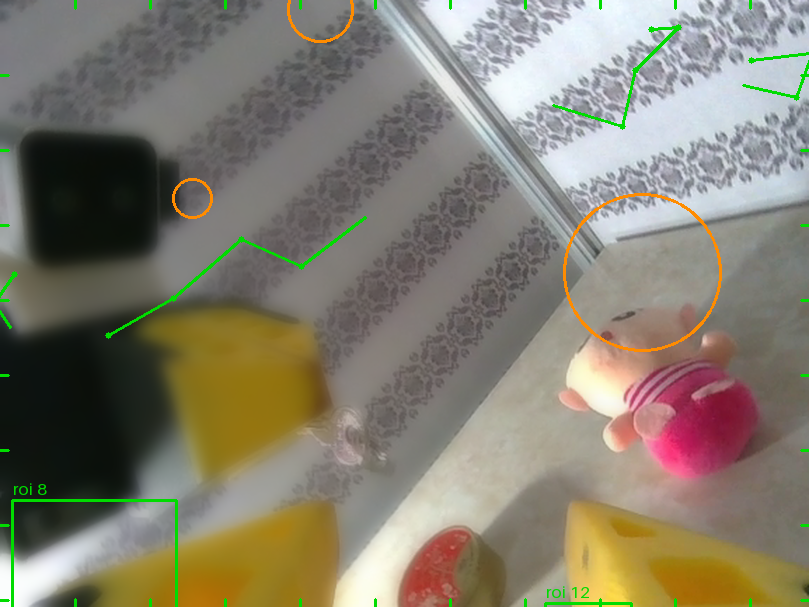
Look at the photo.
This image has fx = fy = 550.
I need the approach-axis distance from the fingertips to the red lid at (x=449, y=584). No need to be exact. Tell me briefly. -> About 26 centimeters.
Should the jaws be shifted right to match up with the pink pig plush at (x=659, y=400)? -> Yep.
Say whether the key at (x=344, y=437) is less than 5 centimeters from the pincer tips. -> Nope.
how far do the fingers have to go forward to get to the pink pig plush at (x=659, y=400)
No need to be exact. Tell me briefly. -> Looks like 28 centimeters.
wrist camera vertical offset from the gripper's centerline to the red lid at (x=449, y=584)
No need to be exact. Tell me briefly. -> You need 34 centimeters down.
